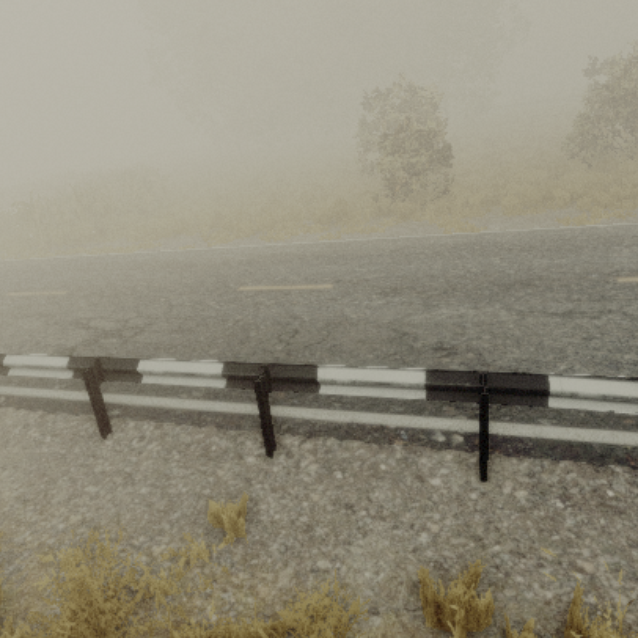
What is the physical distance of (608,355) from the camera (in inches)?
231

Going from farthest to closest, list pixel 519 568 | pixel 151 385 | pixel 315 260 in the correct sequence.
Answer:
pixel 315 260 → pixel 151 385 → pixel 519 568

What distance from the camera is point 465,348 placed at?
6.33m

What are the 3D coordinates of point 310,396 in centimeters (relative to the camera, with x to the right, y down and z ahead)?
(-13, 87, 572)

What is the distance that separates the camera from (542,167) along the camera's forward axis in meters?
17.0

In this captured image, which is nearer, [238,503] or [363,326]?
[238,503]

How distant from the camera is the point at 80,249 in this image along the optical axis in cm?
1533

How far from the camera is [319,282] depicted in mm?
9050

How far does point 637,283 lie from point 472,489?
469 cm

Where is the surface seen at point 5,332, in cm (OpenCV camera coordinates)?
(-571, 24, 849)

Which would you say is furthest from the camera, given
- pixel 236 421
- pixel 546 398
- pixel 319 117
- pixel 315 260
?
pixel 319 117

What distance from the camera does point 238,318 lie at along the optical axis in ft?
25.9

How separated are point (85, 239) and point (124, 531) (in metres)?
14.6

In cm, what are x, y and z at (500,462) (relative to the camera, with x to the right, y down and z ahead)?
(156, 126, 471)

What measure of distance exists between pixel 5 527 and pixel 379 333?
479cm

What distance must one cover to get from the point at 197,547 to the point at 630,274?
7101 mm

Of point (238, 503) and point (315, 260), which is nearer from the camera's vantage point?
point (238, 503)

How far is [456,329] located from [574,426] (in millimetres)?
2123

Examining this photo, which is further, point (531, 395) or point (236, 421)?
point (236, 421)

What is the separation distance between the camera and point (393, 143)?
15.1m

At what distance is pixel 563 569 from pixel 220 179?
83.7 feet

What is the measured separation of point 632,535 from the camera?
157 inches
